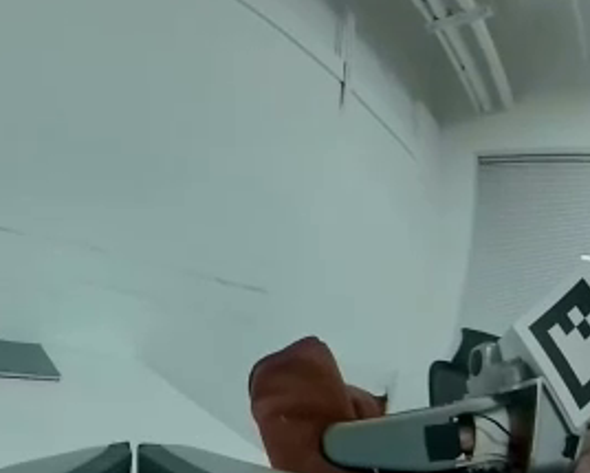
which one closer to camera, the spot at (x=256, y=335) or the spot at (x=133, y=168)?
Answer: the spot at (x=133, y=168)
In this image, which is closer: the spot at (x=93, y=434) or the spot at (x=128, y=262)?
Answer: the spot at (x=93, y=434)
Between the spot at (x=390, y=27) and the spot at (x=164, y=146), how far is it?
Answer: 229.7 centimeters
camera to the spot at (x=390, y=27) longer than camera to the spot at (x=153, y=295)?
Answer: yes
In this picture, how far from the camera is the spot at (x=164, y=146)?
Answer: 103.9 centimeters
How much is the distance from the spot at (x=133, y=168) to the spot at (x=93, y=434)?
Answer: 78.9 centimeters
